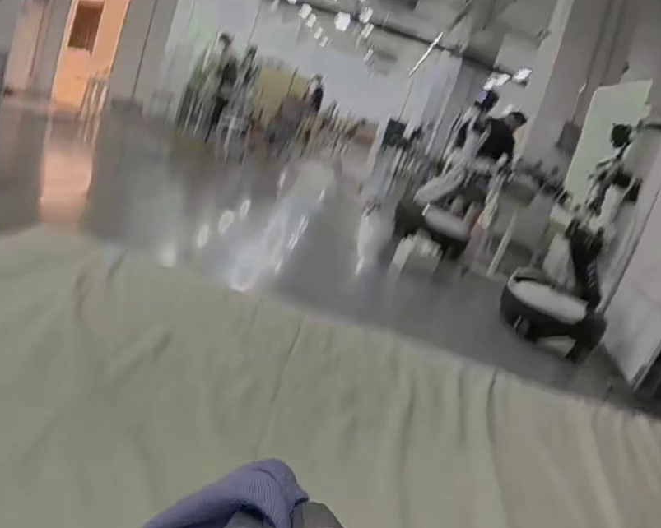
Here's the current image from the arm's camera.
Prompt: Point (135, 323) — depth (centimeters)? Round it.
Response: ~74 centimeters

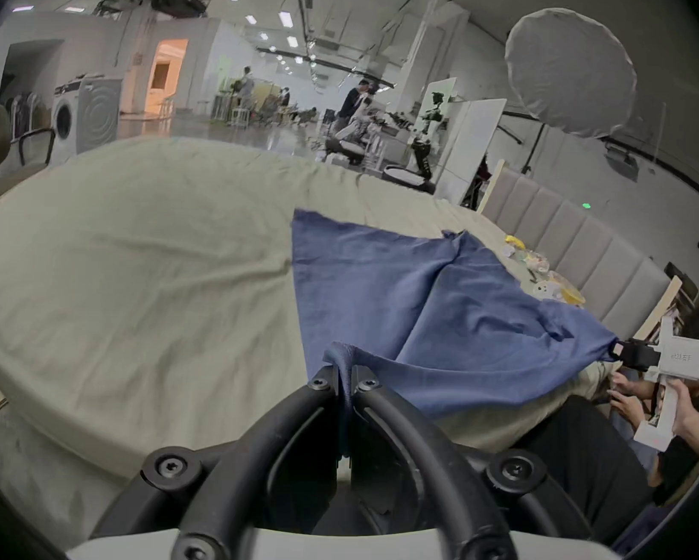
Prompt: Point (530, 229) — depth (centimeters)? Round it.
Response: ~98 centimeters

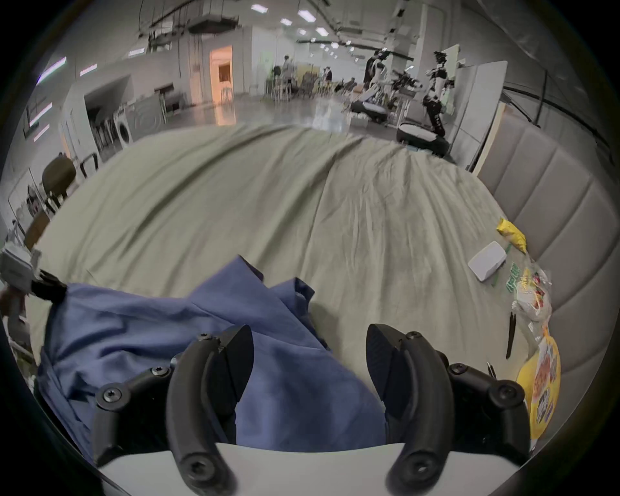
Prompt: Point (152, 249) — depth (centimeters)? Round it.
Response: ~22 centimeters

